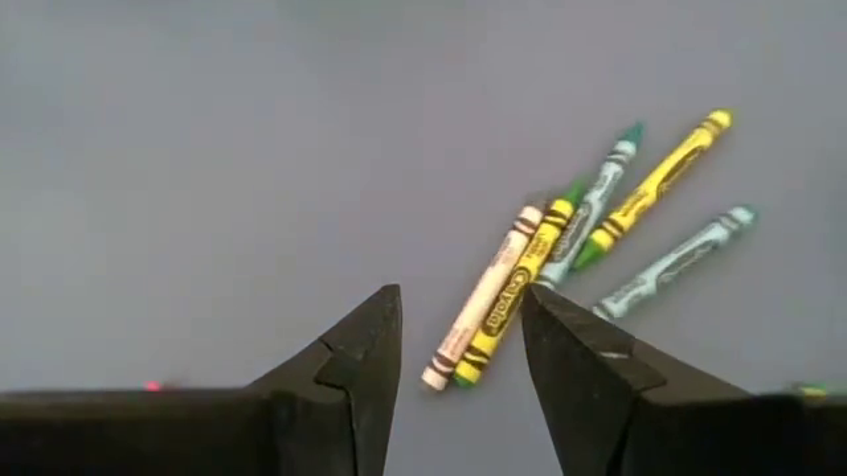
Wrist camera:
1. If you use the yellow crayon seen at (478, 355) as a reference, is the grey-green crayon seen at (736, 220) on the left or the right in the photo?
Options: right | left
right
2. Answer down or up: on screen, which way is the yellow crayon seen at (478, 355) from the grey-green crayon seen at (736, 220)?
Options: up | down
down
